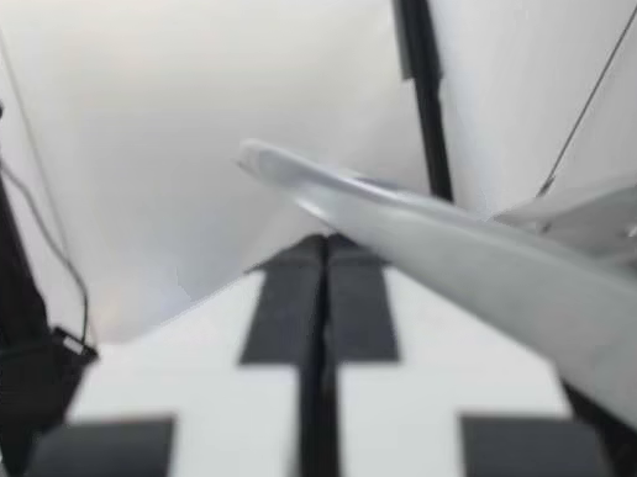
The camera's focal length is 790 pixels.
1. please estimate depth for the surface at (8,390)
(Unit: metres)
The camera is 0.59 metres from the surface at (8,390).
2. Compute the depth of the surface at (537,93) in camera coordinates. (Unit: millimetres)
It's about 613 millimetres away.
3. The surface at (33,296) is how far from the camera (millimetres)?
Maybe 606 millimetres.
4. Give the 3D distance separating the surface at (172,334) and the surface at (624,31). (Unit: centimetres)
Just about 50 centimetres.
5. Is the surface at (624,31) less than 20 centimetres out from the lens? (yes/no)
no
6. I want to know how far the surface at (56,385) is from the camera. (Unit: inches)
Somewhere near 23 inches.
